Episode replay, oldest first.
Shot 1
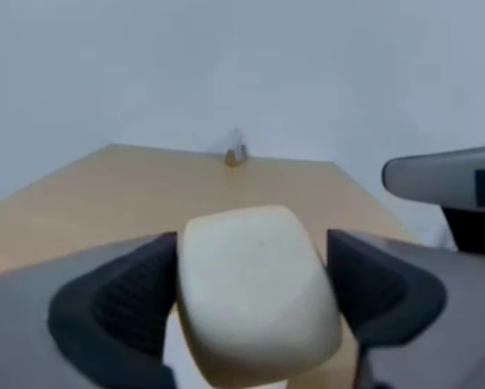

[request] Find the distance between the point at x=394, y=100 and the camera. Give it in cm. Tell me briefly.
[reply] Approximately 77.8 cm.
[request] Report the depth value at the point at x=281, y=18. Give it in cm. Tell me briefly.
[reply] 60.9 cm from the camera.
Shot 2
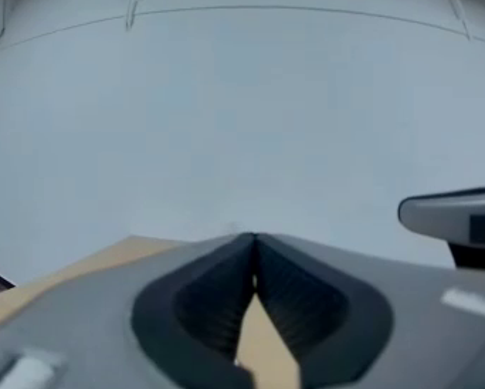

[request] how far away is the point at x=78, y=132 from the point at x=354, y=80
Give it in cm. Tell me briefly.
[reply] Looks like 157.8 cm.
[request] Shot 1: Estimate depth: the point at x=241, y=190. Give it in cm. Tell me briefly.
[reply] The depth is 60.5 cm.
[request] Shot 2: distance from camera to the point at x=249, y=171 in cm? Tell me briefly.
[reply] The point at x=249, y=171 sits about 103.1 cm away.
